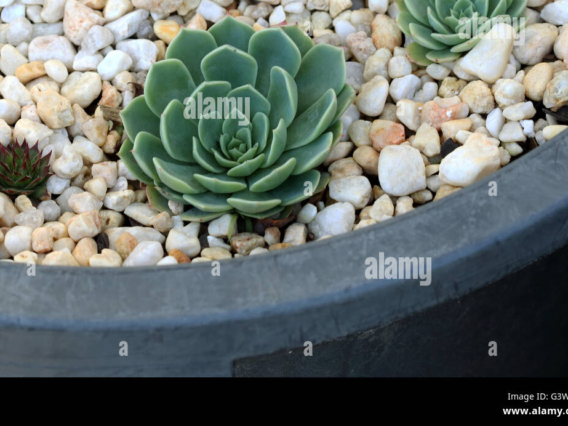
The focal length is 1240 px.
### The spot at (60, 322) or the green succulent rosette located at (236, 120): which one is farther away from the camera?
The more distant is the green succulent rosette located at (236, 120).

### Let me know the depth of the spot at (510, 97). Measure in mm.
685 mm, roughly.

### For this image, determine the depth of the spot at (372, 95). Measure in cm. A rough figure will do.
The depth is 70 cm.

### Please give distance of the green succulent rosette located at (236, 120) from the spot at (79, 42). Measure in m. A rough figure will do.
Just about 0.15 m.

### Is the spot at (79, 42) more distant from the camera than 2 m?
No.

